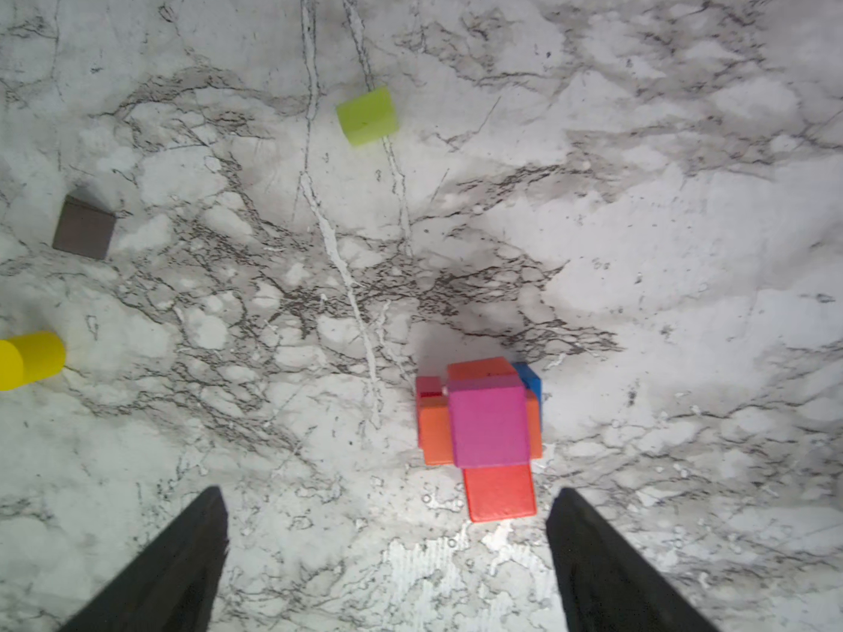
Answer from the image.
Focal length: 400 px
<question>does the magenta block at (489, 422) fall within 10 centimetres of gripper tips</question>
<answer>Yes</answer>
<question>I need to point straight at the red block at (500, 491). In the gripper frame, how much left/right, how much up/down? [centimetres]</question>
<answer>5.0 right; 6.4 down</answer>
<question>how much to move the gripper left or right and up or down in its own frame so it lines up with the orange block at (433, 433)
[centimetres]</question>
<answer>2.6 right; 7.0 down</answer>
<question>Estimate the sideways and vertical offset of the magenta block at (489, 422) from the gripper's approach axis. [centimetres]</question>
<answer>4.1 right; 2.7 down</answer>
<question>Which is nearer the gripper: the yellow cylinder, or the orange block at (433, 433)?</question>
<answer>orange block</answer>
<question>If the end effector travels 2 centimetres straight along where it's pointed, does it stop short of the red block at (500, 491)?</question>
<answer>Yes</answer>
